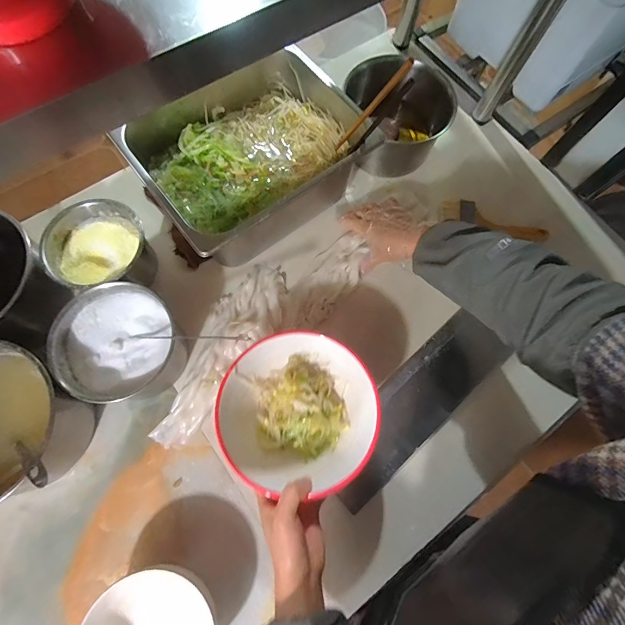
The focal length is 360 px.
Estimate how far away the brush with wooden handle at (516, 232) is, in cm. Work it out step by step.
Opposite edges: (441, 206), (548, 233)
Real span ~ 20.4 cm
Span in the image = sqrt((548 - 441)**2 + (233 - 206)**2) = 110 px
Depth = focal length * real span / span in the image = 360 * 20.4 / 110 = 66.8 cm
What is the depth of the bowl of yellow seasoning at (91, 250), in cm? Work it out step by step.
Opposite edges: (39, 255), (156, 255)
Real span ~ 17.8 cm
Span in the image = 156 - 39 = 117 px
Depth = focal length * real span / span in the image = 360 * 17.8 / 117 = 54.8 cm
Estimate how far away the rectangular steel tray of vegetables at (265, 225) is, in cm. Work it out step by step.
Opposite edges: (159, 210), (341, 89)
Real span ~ 35.8 cm
Span in the image = sqrt((341 - 159)**2 + (210 - 89)**2) = 219 px
Depth = focal length * real span / span in the image = 360 * 35.8 / 219 = 58.8 cm
